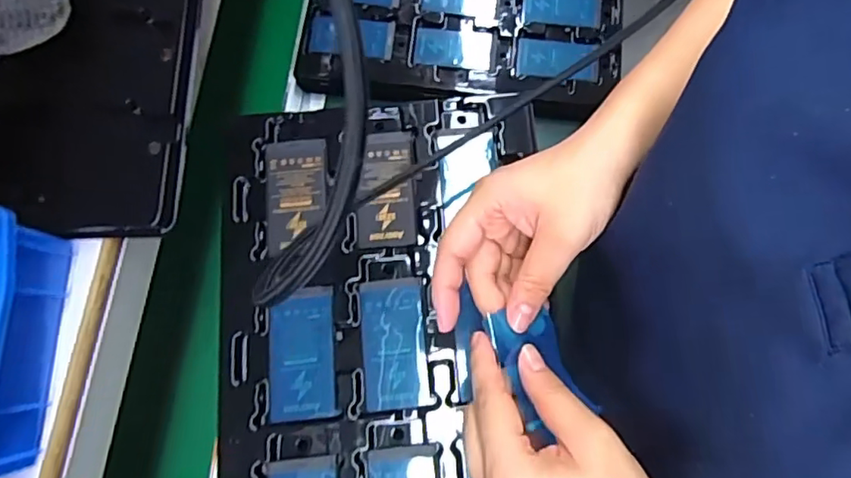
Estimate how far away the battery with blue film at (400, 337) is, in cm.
38.7
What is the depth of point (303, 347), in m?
0.38
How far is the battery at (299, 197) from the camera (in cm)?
41.2
